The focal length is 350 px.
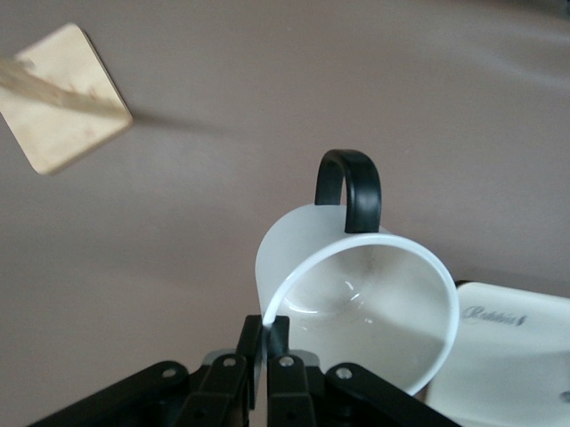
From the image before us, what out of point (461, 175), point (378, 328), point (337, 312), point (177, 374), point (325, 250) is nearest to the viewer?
point (177, 374)

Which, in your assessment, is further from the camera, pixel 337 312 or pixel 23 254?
pixel 23 254

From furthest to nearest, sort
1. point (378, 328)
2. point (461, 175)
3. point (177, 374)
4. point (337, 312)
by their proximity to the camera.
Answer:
point (461, 175) > point (337, 312) > point (378, 328) > point (177, 374)

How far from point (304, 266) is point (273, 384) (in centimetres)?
4.4

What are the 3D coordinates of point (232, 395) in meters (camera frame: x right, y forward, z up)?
(-0.016, 0.095, -0.049)

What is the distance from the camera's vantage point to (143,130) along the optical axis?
495 millimetres

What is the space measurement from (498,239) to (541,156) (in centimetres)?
13.1

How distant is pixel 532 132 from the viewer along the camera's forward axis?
47.7 centimetres

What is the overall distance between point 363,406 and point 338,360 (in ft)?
0.318

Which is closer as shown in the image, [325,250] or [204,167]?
[325,250]

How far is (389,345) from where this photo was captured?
184 mm

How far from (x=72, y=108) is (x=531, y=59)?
64.6 cm

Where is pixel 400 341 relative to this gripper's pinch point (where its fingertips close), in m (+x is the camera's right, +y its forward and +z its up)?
(0.069, 0.016, -0.003)

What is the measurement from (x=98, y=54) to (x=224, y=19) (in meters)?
0.190

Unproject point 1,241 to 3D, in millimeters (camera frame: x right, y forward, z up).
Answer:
(-426, 509, -36)

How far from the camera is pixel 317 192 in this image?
0.188 m

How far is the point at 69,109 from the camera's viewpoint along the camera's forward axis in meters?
0.488

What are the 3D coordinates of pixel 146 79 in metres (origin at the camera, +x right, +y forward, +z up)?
(-0.203, 0.492, 0.198)

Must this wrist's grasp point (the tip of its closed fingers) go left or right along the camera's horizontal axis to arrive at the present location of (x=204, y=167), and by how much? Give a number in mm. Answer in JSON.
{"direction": "left", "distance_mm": 109}

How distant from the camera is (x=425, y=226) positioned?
488 millimetres

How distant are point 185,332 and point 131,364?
0.097 m

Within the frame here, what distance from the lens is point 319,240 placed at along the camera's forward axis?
14.3 cm

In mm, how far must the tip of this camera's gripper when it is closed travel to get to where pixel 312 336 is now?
50

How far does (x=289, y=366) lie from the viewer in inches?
4.55

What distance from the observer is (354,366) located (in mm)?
111

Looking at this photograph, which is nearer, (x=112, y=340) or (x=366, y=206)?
(x=366, y=206)

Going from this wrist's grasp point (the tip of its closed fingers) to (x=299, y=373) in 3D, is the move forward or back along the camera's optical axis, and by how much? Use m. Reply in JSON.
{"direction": "back", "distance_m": 0.053}
